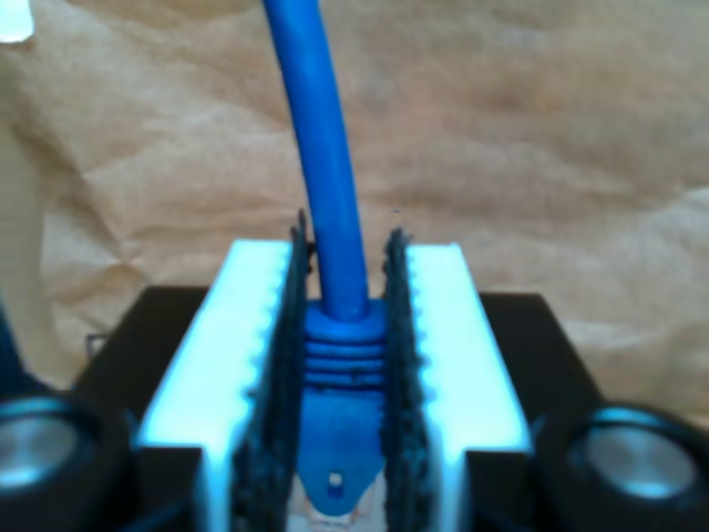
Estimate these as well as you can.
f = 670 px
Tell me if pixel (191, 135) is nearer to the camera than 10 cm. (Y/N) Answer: N
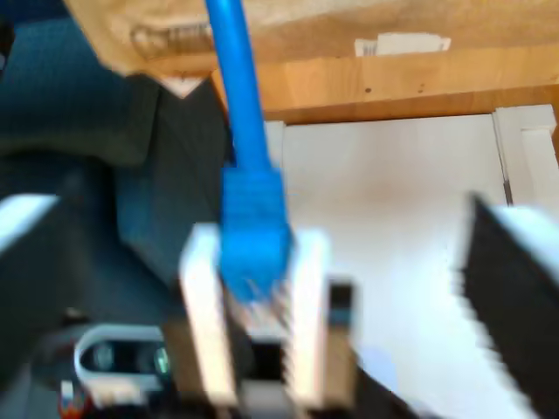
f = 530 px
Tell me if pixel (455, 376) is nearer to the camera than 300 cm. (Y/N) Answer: Y
